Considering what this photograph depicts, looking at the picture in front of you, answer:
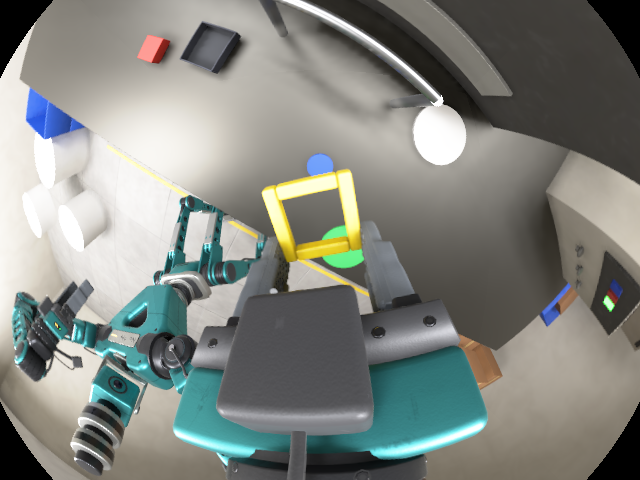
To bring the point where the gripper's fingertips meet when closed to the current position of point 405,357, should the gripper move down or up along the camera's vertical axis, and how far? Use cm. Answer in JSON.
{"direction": "down", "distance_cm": 3.1}

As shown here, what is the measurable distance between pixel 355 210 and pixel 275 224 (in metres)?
0.05

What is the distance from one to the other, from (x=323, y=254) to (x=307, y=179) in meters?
0.05

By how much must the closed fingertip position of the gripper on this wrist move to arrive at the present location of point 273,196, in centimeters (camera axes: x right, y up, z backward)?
(-3.0, 3.0, 3.0)

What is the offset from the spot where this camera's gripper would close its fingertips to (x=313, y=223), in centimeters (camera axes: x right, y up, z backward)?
(-1.6, 3.8, -29.6)

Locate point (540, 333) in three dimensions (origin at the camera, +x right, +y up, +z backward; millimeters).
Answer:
(2620, -1111, -1420)

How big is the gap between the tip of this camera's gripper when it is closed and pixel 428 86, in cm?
20.8

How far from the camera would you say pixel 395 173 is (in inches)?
15.52

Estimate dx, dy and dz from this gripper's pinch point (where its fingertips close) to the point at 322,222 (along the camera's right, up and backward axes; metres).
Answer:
(0.003, 0.040, -0.294)

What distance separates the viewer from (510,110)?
0.22 meters

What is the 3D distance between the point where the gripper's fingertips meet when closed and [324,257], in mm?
341

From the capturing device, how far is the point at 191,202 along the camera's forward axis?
88.6 centimetres

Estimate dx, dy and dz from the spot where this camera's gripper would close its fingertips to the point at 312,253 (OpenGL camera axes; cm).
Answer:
(-0.7, -0.6, 0.8)

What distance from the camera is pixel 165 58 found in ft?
0.81

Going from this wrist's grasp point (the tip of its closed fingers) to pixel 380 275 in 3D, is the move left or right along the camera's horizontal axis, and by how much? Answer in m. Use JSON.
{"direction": "right", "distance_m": 0.027}

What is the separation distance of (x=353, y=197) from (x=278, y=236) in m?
0.06

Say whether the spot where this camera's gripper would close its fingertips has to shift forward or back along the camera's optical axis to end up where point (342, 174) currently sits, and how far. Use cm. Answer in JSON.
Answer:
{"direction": "back", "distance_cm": 3.7}

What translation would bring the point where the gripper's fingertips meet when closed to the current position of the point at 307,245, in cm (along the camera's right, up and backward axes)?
(-1.1, 0.0, 0.5)

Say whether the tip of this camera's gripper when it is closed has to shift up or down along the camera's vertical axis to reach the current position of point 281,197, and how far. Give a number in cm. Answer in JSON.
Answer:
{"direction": "up", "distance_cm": 2.9}

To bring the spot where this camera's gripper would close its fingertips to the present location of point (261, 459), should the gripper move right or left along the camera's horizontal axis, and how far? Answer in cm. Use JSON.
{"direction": "left", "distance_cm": 1.6}
